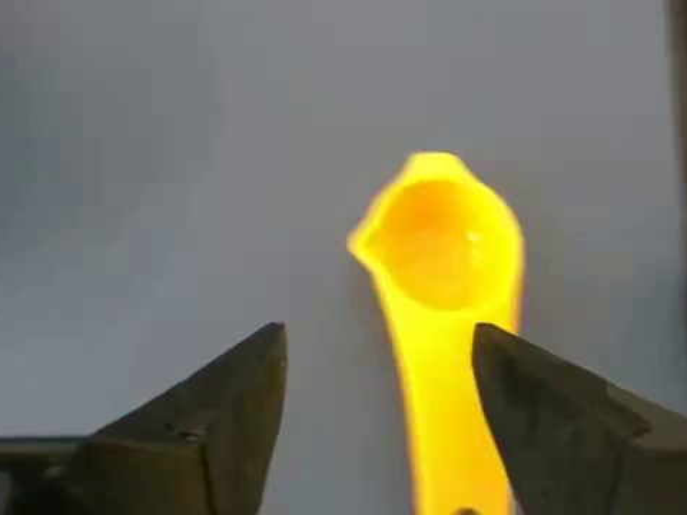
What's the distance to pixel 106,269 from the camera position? 17.7 cm
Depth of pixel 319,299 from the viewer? 18.4 cm
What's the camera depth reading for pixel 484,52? 22.4 cm
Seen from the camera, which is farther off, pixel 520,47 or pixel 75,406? pixel 520,47
